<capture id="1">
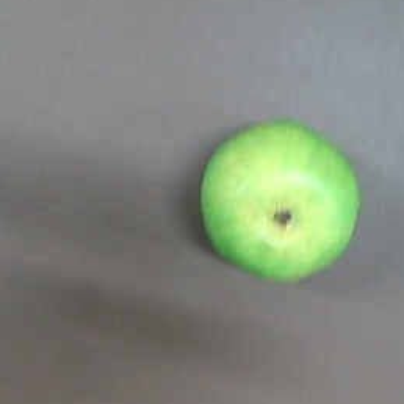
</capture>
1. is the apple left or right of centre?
Right.
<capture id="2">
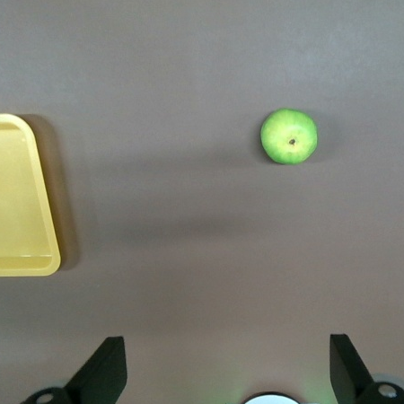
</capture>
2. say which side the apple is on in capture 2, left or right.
Right.
